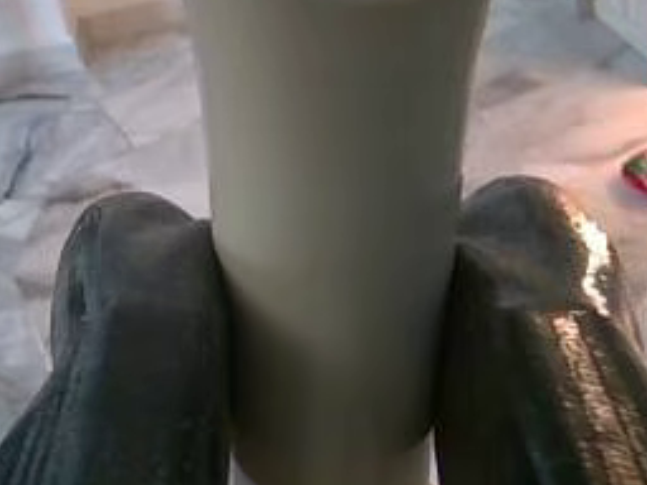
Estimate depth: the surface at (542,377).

Close to 69 millimeters.

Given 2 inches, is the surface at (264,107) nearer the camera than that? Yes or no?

No.

